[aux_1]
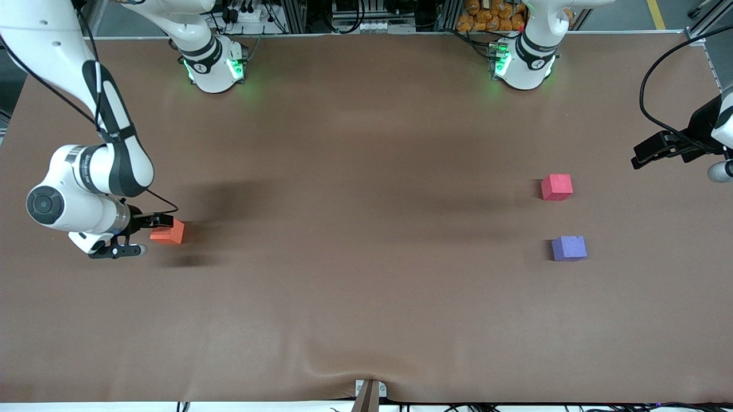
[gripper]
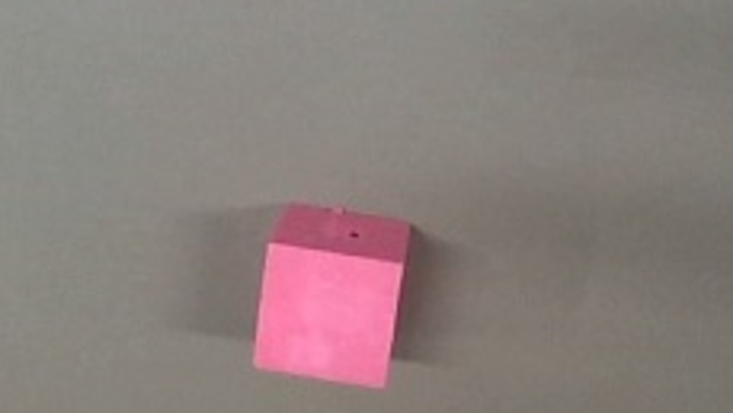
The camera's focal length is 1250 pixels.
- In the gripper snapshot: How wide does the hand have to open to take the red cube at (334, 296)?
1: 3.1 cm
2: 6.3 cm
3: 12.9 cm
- 2
